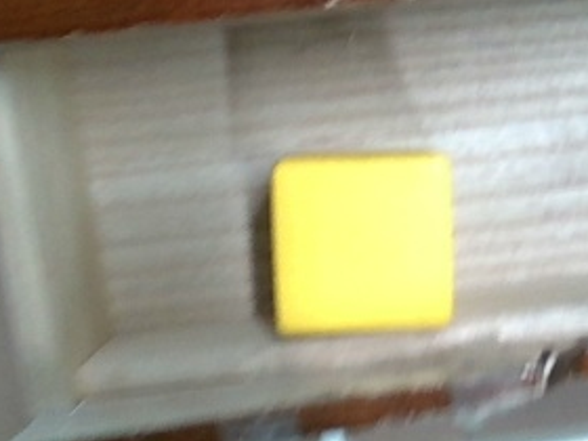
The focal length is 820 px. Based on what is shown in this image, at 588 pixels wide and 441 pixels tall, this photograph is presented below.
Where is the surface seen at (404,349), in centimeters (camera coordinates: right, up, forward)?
(3.2, -3.8, 23.7)

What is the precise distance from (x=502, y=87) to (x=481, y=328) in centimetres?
8.1

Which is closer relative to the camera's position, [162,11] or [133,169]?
[162,11]

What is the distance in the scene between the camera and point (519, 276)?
270 mm

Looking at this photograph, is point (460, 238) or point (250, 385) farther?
point (460, 238)

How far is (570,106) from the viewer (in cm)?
26.2

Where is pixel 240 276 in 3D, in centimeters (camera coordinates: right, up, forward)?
(-1.7, -1.8, 27.8)

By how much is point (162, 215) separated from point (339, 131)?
0.06m

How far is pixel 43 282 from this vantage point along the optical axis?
0.799 feet

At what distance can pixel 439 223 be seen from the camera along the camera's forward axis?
0.22 meters

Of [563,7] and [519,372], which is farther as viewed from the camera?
[563,7]

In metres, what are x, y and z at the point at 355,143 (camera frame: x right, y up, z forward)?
(0.021, 0.025, 0.269)

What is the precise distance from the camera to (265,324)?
268 mm

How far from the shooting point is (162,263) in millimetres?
279

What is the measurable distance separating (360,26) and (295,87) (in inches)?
1.15

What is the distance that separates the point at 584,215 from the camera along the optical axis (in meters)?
0.27

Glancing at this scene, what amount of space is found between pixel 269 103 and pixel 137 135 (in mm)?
44

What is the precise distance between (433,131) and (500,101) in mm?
24

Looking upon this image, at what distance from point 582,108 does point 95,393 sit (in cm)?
17.8

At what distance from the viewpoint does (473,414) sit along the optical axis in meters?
0.22

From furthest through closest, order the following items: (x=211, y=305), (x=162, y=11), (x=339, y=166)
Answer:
1. (x=211, y=305)
2. (x=339, y=166)
3. (x=162, y=11)

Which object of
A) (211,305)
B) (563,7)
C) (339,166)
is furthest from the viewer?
(211,305)

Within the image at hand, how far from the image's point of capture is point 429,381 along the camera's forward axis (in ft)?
0.74
